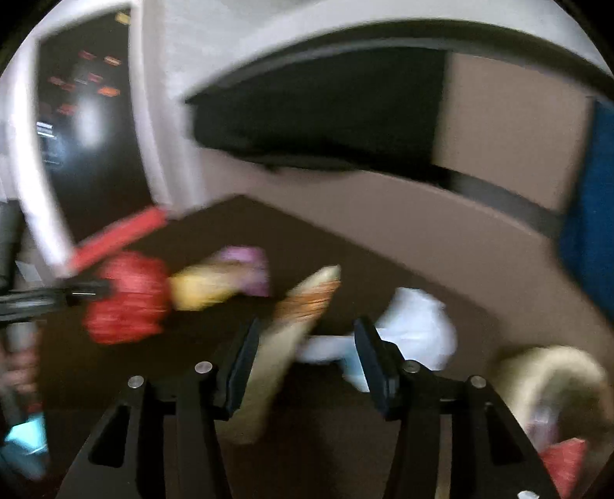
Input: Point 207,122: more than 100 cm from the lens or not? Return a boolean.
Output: false
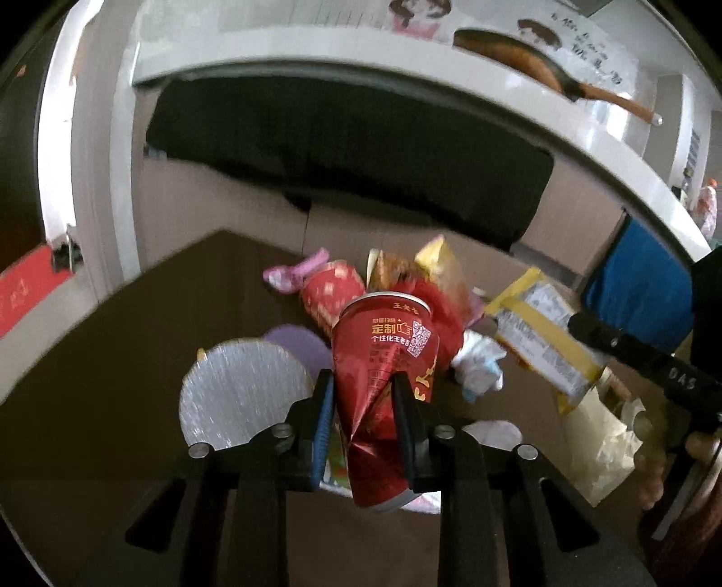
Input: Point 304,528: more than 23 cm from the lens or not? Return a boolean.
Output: false
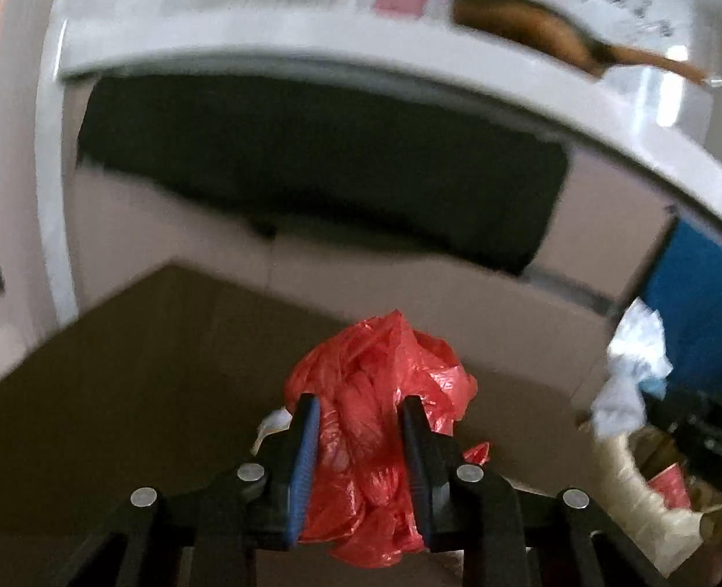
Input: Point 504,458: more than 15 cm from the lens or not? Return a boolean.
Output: true
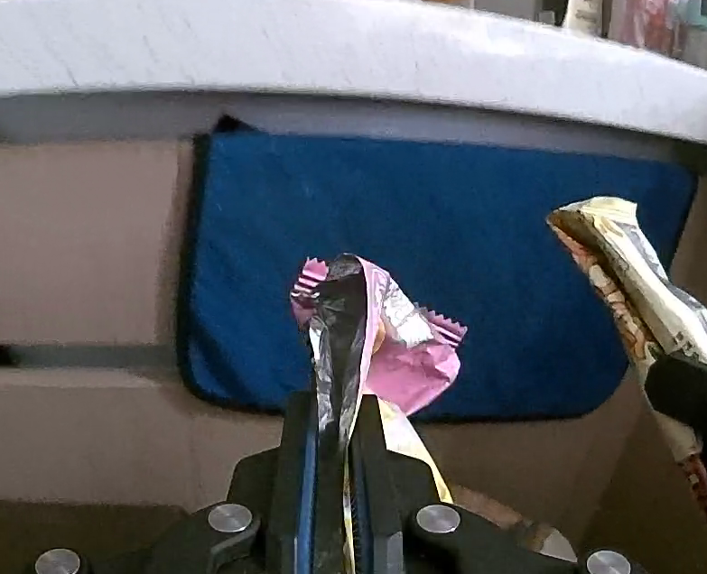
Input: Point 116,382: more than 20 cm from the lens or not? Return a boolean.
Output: true
